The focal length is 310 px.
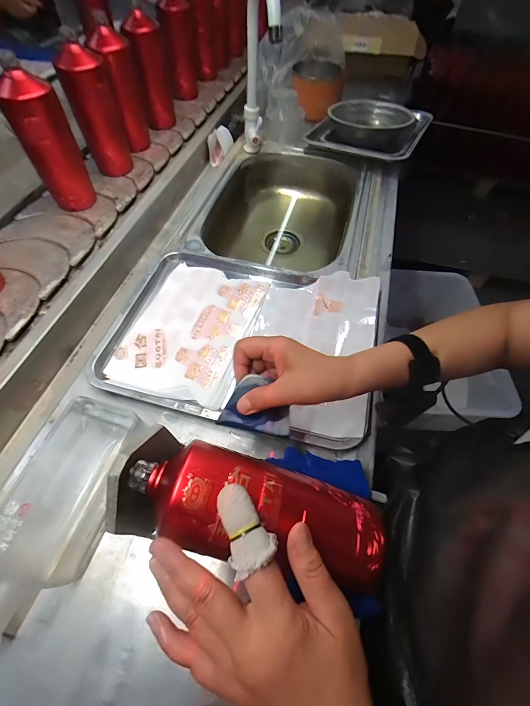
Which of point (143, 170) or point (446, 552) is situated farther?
point (143, 170)

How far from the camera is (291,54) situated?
2.682 feet

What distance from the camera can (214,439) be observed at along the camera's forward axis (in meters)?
0.39

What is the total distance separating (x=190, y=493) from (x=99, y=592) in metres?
0.20

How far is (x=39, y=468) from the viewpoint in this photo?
0.32 meters

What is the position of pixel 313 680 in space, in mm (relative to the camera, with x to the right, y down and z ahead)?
(28, 189, 176)

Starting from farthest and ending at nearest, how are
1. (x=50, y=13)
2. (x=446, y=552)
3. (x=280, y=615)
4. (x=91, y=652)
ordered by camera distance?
1. (x=50, y=13)
2. (x=91, y=652)
3. (x=446, y=552)
4. (x=280, y=615)

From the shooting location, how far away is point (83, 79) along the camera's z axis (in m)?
0.52

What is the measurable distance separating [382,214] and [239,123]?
440 mm

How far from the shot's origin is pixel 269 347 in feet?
0.99

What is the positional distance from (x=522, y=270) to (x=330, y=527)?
1.72 metres

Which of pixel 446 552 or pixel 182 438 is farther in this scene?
pixel 182 438

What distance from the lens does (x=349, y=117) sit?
784 millimetres

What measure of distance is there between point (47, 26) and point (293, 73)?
3.417ft

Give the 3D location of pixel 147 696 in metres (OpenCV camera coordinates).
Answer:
(-0.103, 0.303, 0.270)

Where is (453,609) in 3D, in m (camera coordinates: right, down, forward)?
(0.141, 0.193, 0.230)

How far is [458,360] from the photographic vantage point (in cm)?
34.0

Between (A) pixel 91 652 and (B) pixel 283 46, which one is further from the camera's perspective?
(B) pixel 283 46

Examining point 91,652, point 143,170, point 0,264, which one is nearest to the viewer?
point 91,652

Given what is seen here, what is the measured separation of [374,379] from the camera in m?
0.30

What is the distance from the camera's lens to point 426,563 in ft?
0.93

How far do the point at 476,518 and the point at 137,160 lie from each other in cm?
85.1

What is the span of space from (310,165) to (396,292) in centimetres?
64.7
